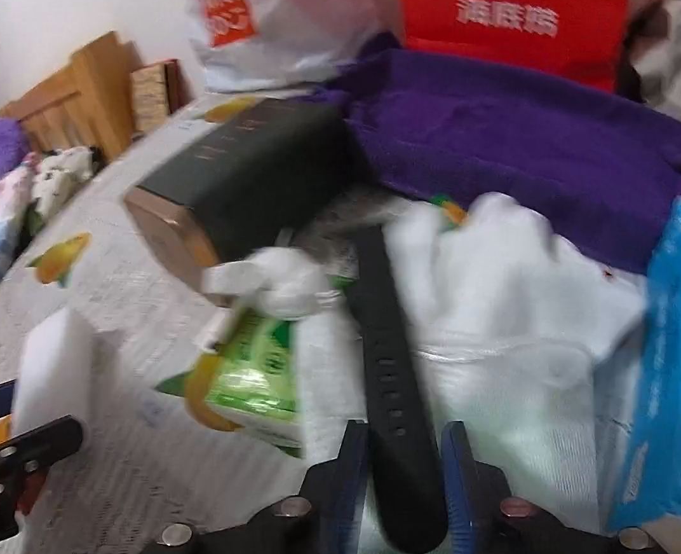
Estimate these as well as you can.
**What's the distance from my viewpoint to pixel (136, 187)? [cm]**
20 centimetres from the camera.

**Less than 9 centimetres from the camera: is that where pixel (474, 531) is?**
Yep

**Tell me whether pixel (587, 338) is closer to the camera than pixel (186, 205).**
Yep

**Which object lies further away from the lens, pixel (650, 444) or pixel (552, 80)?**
Pixel (552, 80), I'd say.

